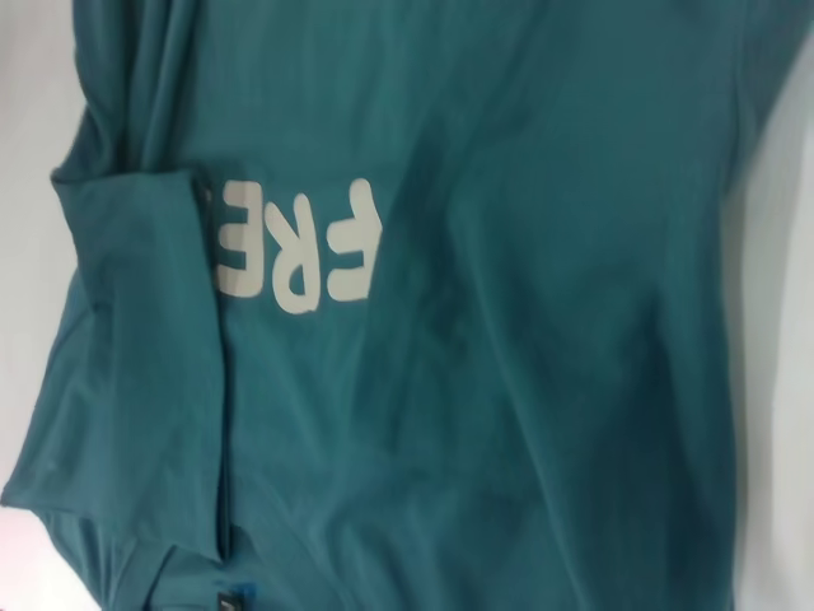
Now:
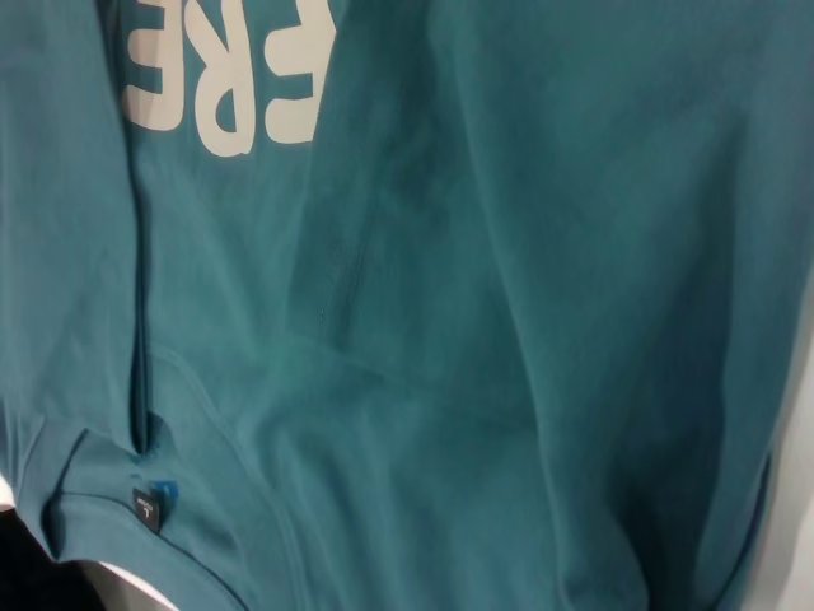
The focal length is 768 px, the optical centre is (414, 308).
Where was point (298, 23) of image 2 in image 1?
[352, 217]
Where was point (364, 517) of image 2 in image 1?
[416, 591]
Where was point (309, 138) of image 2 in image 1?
[363, 296]
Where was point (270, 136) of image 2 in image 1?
[331, 296]
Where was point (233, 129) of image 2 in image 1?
[302, 293]
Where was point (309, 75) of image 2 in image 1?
[361, 252]
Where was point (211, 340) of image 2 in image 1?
[286, 457]
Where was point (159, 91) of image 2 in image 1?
[243, 267]
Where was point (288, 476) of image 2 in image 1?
[352, 564]
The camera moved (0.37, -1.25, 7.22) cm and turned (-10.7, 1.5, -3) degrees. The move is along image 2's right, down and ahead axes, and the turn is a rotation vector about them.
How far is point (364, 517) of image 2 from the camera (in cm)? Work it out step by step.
Same point in image 1: (416, 591)
Lens distortion: small
Without the rotation = (416, 591) rotated by (10.7, -1.5, 3) degrees = (386, 436)
Parallax in y = 436 - 517 = -81 px
Pixels from centre = 436 - 308 = 128 px
Depth = (focal length * move down - pixels from centre * move ahead) / parallax = (768 * (-1.25) - 128 * 7.22) / (-81) = (-960 - 924.16) / (-81) = -1884.16 / (-81) = 23.3 cm
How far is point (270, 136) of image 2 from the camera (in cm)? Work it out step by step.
Same point in image 1: (331, 296)
Lens distortion: small
Without the rotation = (331, 296) rotated by (10.7, -1.5, 3) degrees = (313, 145)
Parallax in x = 313 - 270 = 43 px
Pixels from centre = 313 - 414 = -101 px
Depth = (focal length * move right - pixels from centre * move ahead) / parallax = (768 * 0.37 - (-101) * 7.22) / 43 = (284.16 - (-729.22)) / 43 = 1013.38 / 43 = 23.6 cm
